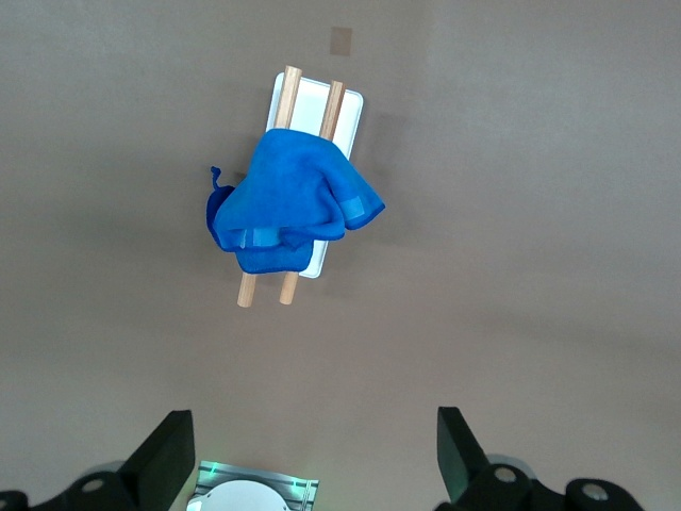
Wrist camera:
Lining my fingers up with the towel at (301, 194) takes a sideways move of 2.8 cm left.
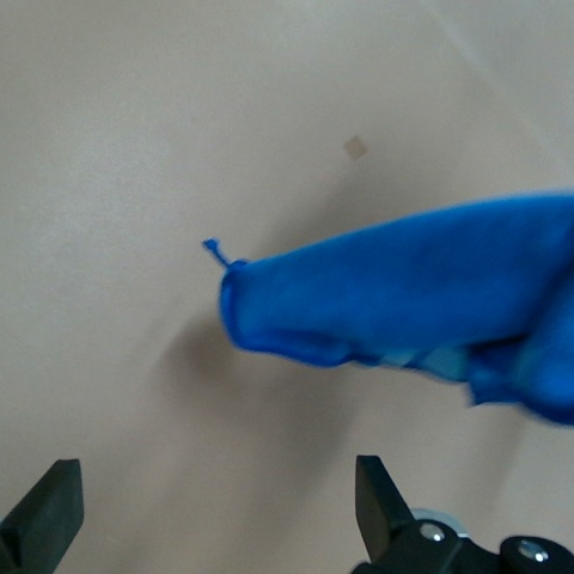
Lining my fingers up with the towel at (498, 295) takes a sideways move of 12.7 cm right.
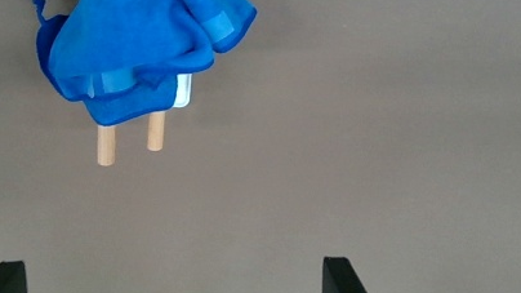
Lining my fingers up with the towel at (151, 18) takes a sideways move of 3.1 cm left.
